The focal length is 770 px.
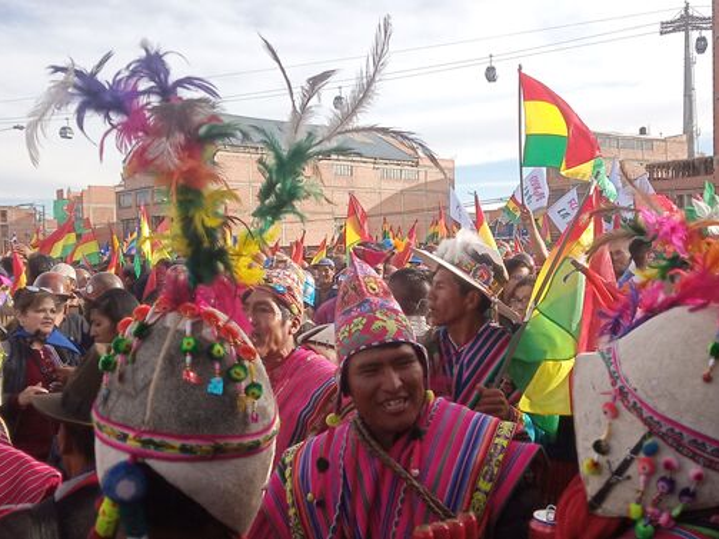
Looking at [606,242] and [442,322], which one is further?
[442,322]

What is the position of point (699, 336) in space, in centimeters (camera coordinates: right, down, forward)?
(84, 17, 191)

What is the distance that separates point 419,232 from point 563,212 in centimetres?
4670

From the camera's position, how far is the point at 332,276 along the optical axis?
35.7ft

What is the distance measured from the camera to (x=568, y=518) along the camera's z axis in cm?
209

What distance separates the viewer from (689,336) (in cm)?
193

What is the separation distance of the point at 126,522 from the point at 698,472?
1.37 meters

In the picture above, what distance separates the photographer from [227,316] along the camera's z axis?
6.66ft

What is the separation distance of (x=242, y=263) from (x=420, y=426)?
96 centimetres

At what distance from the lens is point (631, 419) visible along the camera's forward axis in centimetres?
194

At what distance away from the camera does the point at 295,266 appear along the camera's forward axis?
4.82 meters

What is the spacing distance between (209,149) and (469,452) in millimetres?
1323

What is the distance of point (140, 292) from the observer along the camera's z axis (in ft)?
28.3

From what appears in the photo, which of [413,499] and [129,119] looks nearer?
[129,119]

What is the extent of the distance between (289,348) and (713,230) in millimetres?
2377

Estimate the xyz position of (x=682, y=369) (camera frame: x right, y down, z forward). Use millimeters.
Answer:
(787, 244, 1884)

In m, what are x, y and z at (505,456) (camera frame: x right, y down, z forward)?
(0.48, 0.62, 2.54)

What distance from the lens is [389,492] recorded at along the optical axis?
2.52m

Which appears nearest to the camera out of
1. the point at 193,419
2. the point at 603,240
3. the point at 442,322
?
the point at 193,419

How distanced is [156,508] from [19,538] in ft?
1.82

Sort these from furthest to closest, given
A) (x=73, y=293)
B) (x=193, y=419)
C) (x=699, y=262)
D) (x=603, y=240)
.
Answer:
(x=73, y=293)
(x=603, y=240)
(x=699, y=262)
(x=193, y=419)

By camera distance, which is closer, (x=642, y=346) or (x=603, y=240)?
(x=642, y=346)

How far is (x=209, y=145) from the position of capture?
1.89 meters
